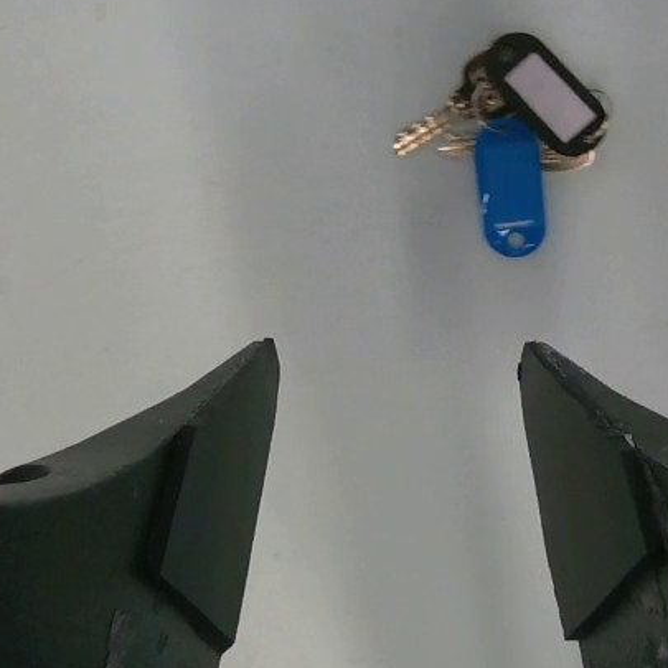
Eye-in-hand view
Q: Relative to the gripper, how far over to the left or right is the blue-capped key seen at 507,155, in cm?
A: 4 cm to the right
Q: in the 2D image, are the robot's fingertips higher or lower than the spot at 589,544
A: higher
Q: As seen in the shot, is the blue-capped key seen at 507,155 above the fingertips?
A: yes
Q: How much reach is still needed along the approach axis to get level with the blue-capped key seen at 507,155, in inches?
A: 4 in
